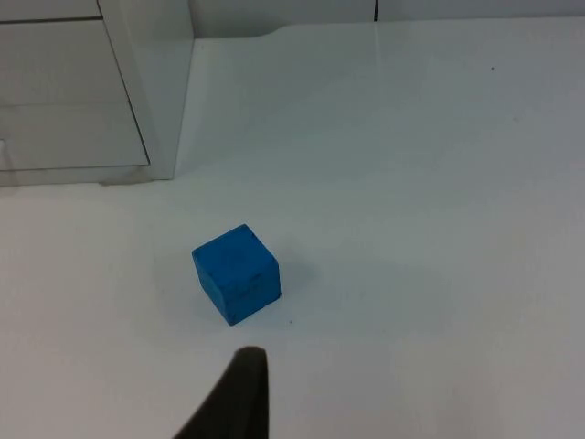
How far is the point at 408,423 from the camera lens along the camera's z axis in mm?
389

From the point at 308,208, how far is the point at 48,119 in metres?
0.24

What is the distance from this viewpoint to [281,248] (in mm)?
492

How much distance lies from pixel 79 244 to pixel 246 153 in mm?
185

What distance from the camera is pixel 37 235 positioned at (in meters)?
0.51

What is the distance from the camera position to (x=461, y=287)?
0.46 metres

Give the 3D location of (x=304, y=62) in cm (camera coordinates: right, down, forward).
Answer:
(1.6, -20.8, 67.2)

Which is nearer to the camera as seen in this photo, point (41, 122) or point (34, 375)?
point (34, 375)

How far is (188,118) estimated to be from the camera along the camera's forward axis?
24.17 inches

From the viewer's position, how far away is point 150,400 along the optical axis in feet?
1.34

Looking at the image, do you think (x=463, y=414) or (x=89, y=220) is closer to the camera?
(x=463, y=414)

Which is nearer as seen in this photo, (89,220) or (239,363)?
(239,363)

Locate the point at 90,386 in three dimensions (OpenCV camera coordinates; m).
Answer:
(-0.149, 0.112, 0.417)

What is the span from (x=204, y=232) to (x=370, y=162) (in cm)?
18.1

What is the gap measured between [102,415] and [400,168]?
344mm

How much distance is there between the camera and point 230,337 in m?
0.44

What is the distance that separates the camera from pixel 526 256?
18.74 inches

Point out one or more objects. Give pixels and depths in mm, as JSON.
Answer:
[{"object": "block", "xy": [237, 273], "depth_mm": 416}]
